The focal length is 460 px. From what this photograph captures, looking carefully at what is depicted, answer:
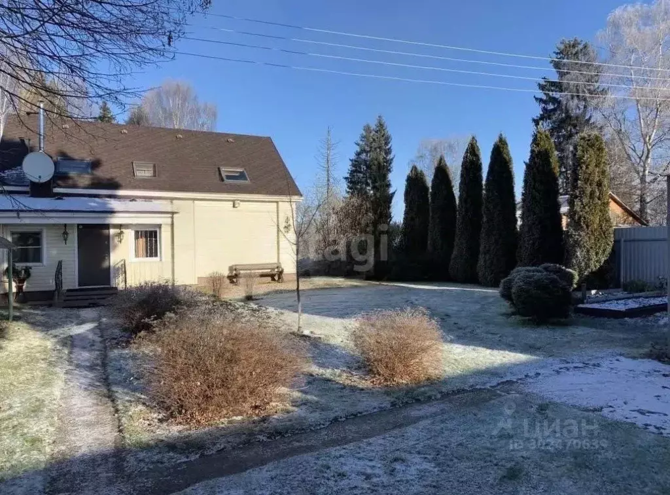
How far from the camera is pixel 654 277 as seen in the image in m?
14.6

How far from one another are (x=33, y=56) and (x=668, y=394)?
8339 millimetres

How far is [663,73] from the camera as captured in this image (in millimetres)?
24312

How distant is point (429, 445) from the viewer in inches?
170

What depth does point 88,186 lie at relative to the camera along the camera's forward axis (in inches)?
641

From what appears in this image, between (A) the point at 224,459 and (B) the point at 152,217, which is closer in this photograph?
(A) the point at 224,459

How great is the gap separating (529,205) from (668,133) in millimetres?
15347

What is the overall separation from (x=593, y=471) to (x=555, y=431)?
0.82 meters

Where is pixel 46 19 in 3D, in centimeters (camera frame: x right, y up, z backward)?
(-286, 226, -461)

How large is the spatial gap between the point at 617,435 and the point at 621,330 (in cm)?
603

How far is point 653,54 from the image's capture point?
24734 mm

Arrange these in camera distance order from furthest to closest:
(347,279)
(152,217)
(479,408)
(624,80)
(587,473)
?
(624,80) → (347,279) → (152,217) → (479,408) → (587,473)

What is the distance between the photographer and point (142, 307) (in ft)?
29.0

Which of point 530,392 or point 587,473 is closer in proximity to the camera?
point 587,473

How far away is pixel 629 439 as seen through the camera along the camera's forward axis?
14.3ft

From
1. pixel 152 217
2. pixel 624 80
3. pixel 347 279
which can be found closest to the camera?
pixel 152 217

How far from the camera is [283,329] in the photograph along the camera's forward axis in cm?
904

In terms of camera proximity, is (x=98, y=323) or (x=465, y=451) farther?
(x=98, y=323)

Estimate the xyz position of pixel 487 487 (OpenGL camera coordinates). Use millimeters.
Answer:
(1162, -1824, -3535)

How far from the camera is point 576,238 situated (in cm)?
1423

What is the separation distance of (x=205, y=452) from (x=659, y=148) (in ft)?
100

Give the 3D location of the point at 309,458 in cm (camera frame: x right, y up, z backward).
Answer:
(-22, -184, -406)

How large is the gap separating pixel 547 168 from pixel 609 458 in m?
13.4
